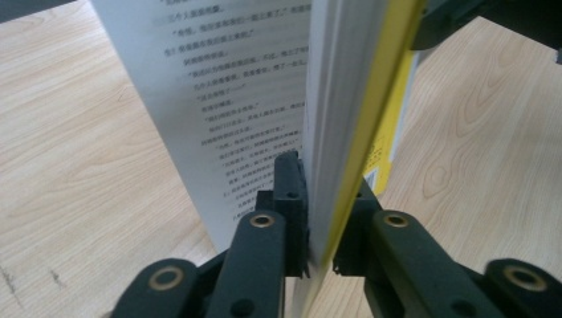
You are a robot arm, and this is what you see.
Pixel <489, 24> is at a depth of 18 inches.
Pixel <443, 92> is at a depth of 14 inches.
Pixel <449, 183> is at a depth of 11 inches.
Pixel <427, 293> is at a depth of 2 inches.
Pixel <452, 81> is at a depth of 14 inches.
